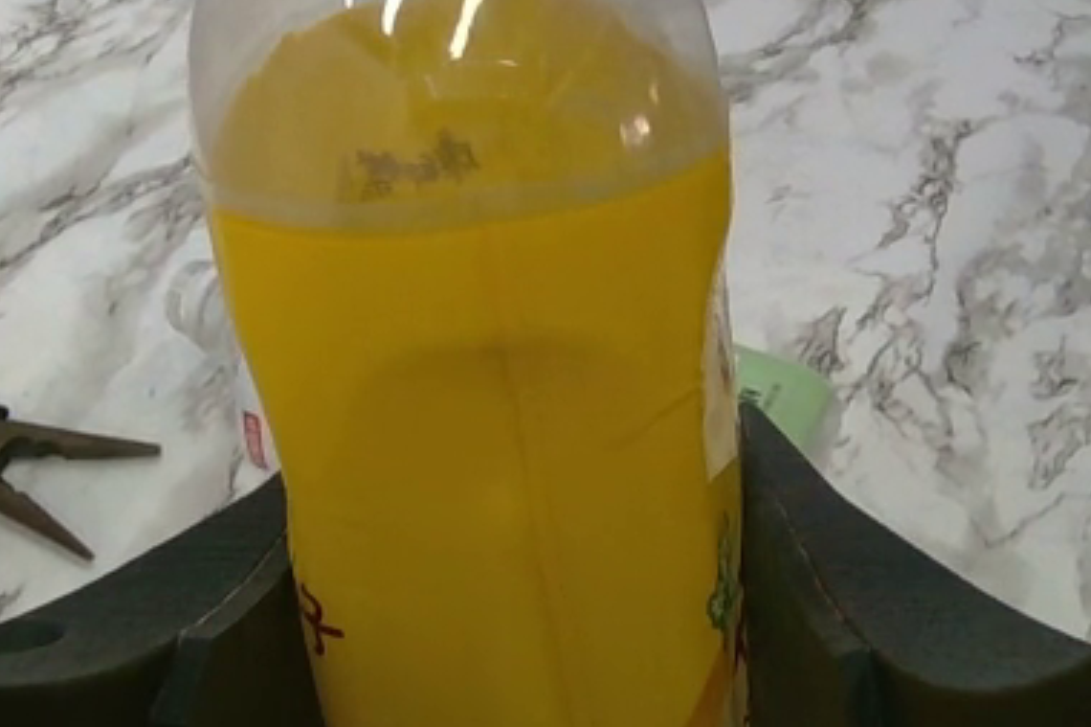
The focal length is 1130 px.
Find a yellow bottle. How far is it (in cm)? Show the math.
Location: (503, 533)
Edges: (226, 294), (724, 250)
Span in the image = √((724 - 226)² + (294 - 250)²) = 500 px
Actual span ≈ 3.6 cm
Distance = focal length × actual span / span in the image = 1130 × 3.6 / 500 = 8.1 cm
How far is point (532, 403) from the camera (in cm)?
7.6
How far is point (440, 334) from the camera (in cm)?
7.4
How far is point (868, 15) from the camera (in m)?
0.592
